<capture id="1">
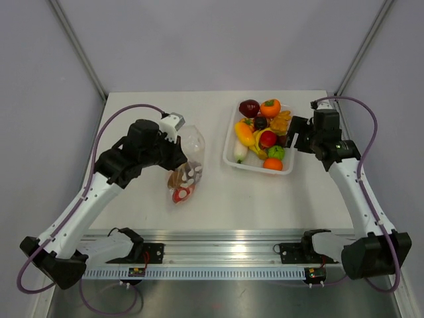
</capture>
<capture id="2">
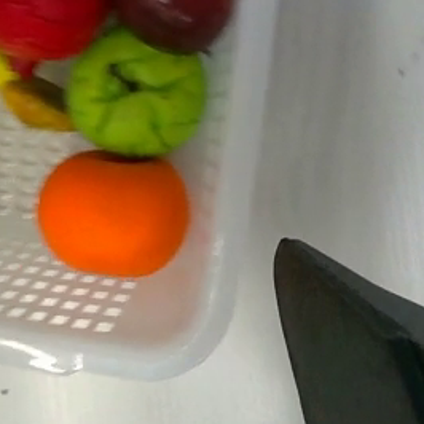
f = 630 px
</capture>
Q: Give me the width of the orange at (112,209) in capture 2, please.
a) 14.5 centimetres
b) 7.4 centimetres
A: b
